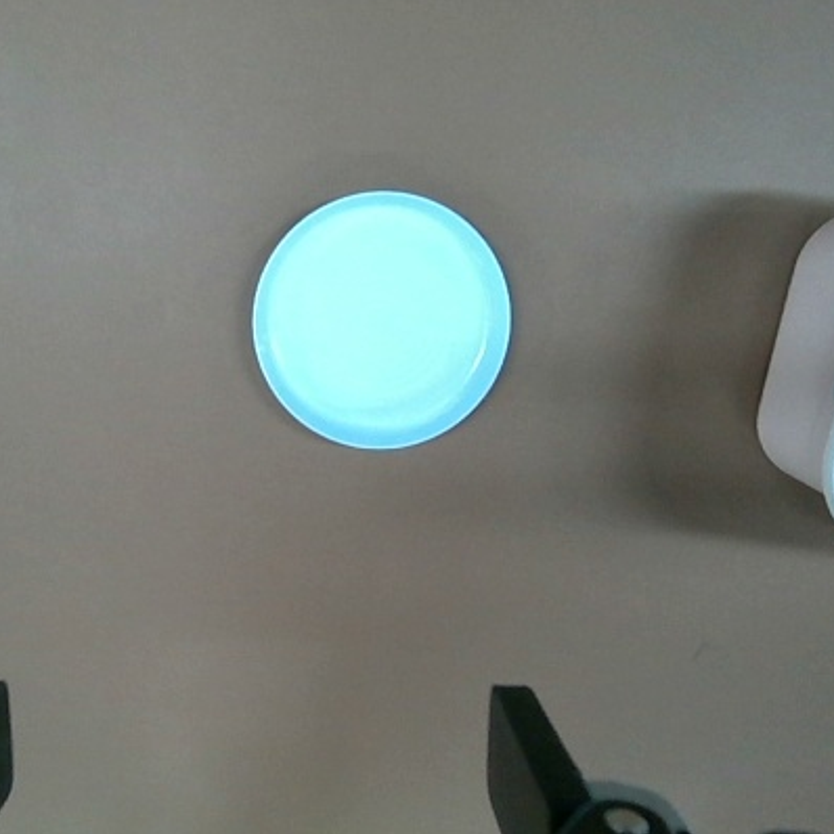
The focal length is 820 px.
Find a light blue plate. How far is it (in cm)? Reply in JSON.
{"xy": [384, 309], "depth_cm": 59.6}
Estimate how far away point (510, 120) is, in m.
0.574
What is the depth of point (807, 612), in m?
0.639
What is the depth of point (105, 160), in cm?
58.7
